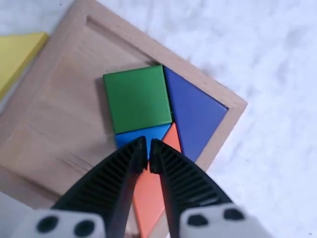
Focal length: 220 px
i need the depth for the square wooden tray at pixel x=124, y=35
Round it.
5 in
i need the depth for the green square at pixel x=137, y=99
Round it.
5 in
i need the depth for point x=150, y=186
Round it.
5 in
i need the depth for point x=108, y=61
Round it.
5 in
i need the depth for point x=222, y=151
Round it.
6 in
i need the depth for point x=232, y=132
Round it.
6 in
